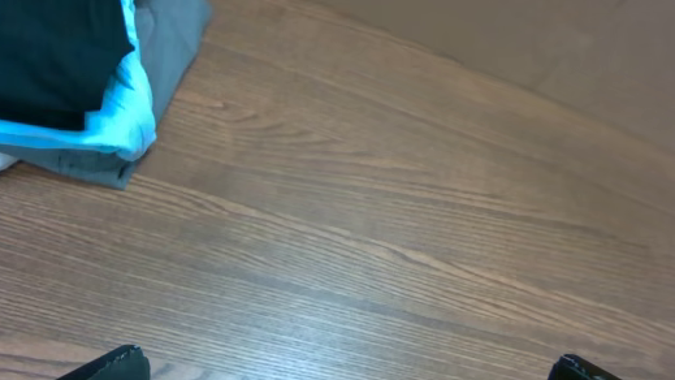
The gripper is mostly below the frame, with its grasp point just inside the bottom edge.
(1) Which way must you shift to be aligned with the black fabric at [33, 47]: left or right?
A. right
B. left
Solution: B
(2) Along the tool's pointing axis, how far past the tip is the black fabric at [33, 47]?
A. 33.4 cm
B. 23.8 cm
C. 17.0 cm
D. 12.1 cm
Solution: B
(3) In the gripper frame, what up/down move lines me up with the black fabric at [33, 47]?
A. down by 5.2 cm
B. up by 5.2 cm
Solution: B
